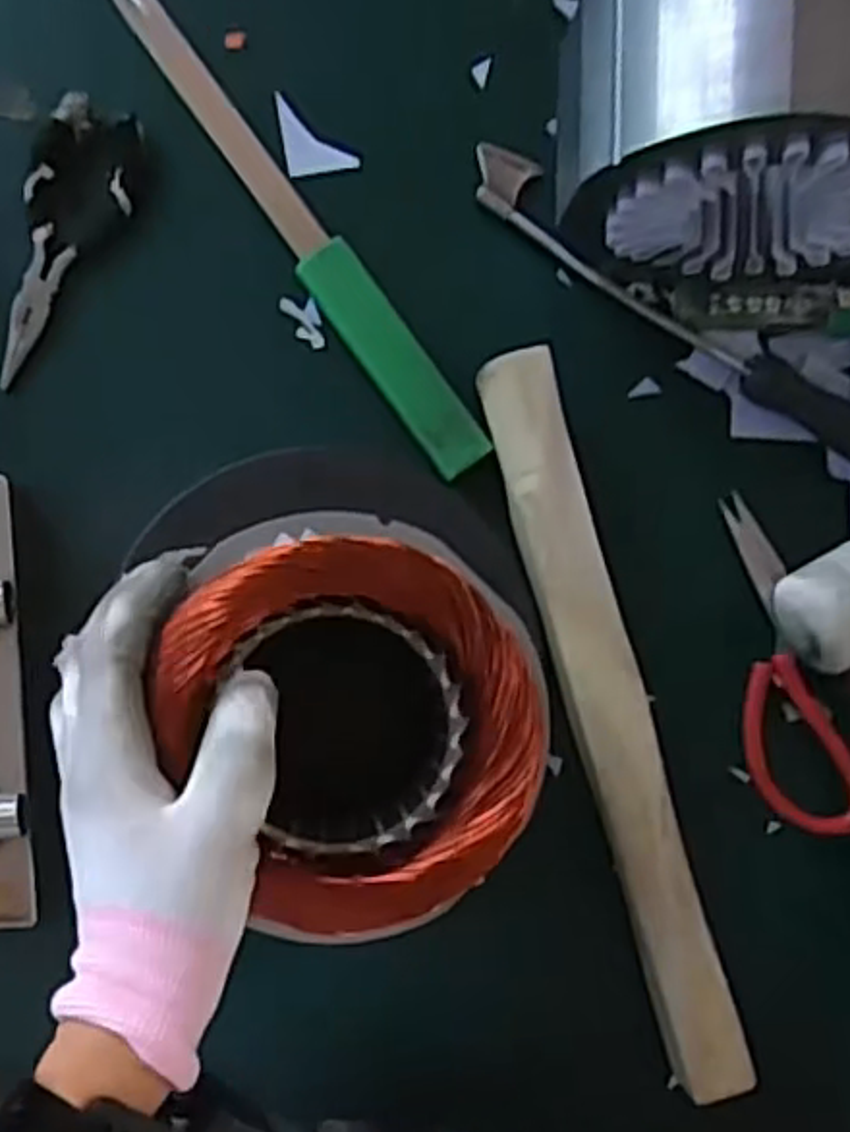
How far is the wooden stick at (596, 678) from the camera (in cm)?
47.7
